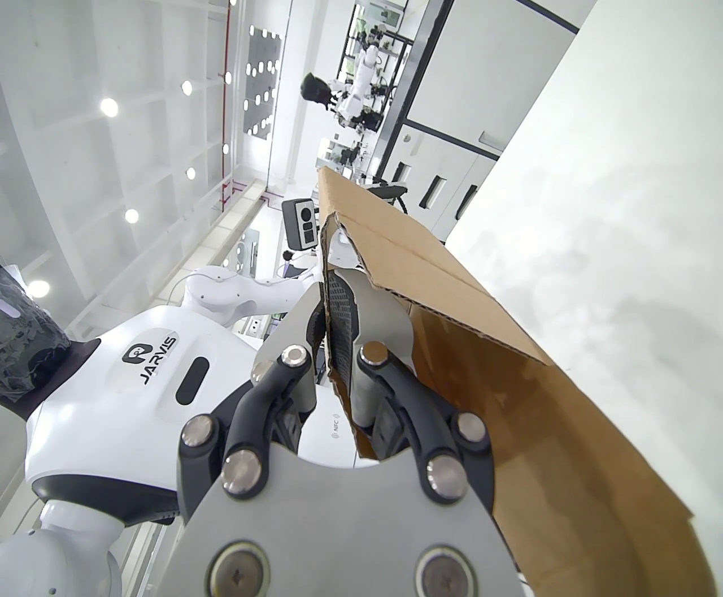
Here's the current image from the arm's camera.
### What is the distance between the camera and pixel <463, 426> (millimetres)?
Approx. 68 millimetres

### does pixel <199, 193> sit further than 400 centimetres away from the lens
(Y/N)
Y

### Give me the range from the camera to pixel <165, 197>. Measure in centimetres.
Approx. 500.4 centimetres

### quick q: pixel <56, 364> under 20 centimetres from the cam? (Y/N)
N

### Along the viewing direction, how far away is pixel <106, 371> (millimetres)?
Approx. 326 millimetres

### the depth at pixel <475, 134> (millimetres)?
Approx. 774 millimetres

